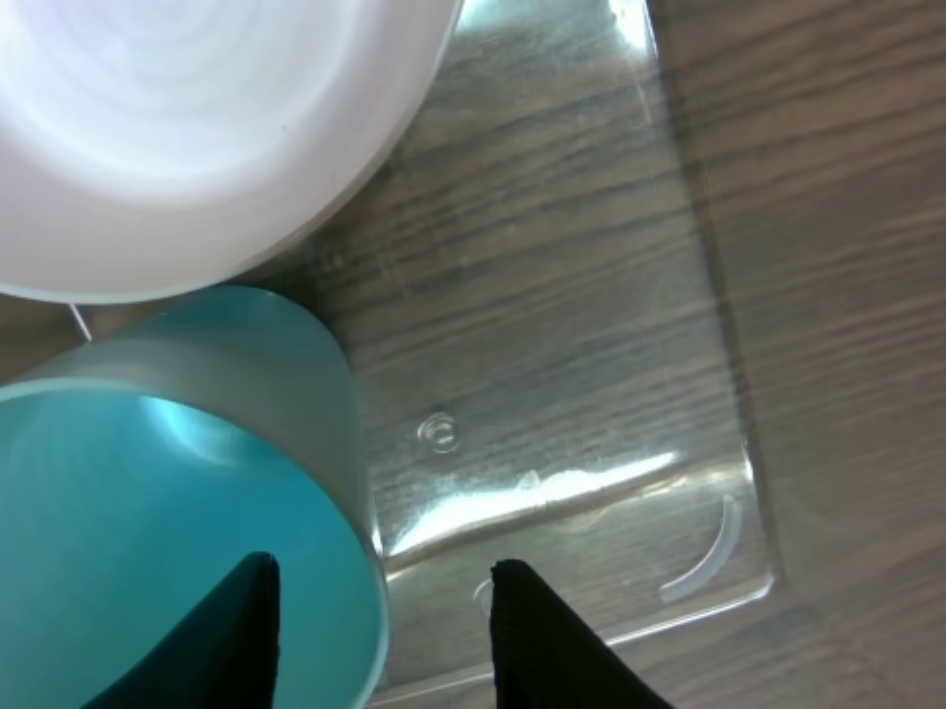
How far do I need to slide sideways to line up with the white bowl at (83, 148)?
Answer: left 6.4 cm
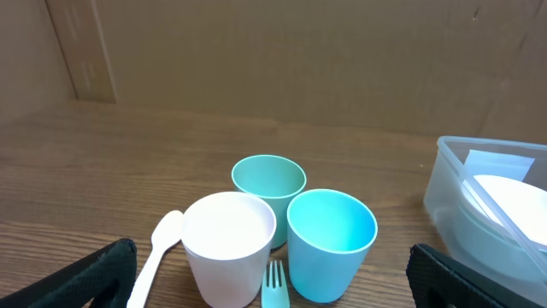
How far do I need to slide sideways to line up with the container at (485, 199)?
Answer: right 19.2 cm
